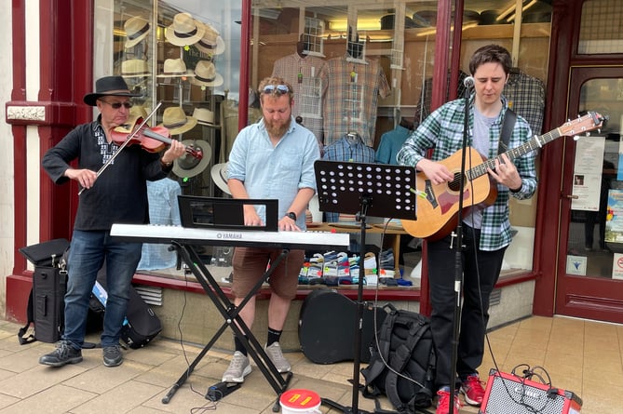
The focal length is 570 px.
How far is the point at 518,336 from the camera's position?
4.50 m

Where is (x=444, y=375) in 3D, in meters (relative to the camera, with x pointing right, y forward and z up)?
(0.75, 3.20, -0.95)

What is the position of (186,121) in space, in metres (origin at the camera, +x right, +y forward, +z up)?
(-1.07, 4.84, 0.73)

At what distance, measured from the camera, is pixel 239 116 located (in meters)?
4.38

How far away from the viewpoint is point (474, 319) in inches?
131

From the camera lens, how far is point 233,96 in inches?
182

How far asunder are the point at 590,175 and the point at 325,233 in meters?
3.13

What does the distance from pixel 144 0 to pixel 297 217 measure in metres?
2.72

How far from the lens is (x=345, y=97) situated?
202 inches

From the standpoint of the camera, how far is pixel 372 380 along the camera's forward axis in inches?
131

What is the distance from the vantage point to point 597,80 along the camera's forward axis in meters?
4.79

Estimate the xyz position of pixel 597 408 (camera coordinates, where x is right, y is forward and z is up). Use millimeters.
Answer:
(1652, 3268, -1168)

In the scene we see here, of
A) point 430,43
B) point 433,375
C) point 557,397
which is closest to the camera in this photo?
point 557,397

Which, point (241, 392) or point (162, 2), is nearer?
point (241, 392)

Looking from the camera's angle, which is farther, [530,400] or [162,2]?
[162,2]

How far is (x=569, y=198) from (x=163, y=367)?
3.61m

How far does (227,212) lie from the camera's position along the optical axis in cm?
290

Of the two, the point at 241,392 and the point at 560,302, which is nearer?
the point at 241,392

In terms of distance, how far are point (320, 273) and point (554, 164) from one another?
2284 mm

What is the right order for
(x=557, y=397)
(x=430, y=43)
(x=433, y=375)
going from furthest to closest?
(x=430, y=43)
(x=433, y=375)
(x=557, y=397)

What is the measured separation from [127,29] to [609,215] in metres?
4.44

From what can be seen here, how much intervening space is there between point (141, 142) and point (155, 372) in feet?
4.87

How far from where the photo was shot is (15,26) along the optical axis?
446cm
